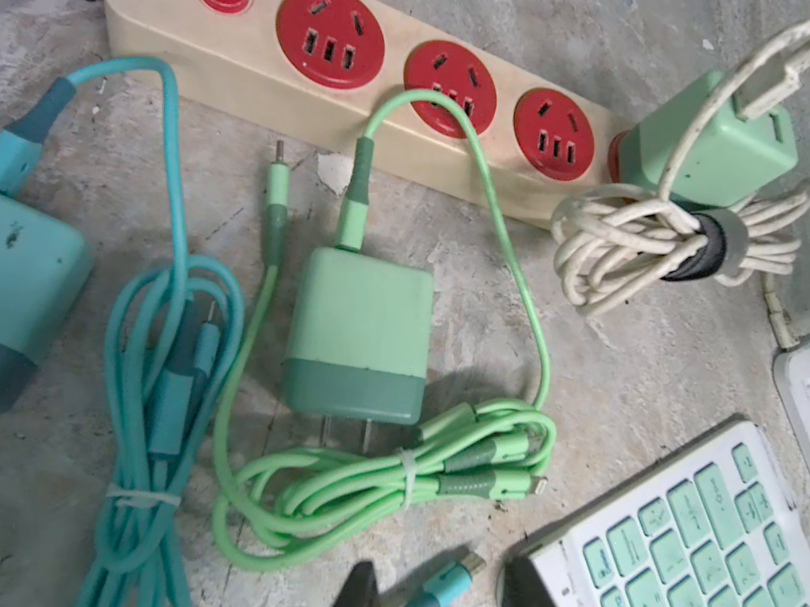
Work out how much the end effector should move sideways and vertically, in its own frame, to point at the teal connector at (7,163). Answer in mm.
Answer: Move 115 mm to the left and 46 mm up.
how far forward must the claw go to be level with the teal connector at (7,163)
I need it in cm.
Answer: 7.8 cm more.
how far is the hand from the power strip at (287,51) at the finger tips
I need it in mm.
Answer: Approximately 149 mm.
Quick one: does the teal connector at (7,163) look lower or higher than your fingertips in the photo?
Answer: In the photo, the teal connector at (7,163) appears higher than the fingertips.
